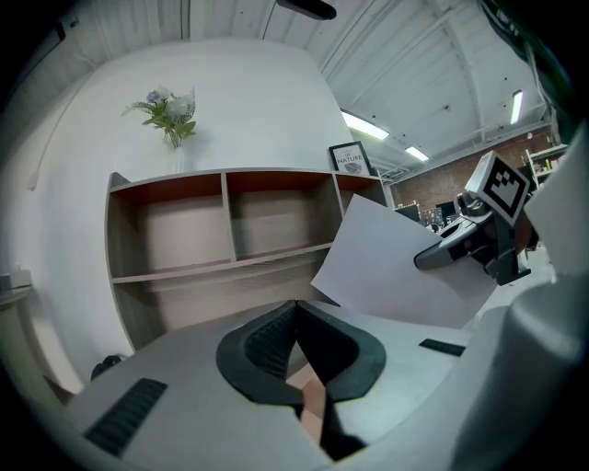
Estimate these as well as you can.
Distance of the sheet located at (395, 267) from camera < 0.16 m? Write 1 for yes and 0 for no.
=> 0
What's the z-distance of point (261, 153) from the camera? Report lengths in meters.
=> 0.478 m
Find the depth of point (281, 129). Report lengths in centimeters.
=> 52.2 cm
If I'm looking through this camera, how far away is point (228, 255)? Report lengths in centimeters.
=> 40.1 cm
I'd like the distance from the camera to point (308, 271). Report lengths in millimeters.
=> 482 mm
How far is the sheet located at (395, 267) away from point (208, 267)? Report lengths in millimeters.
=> 355 mm
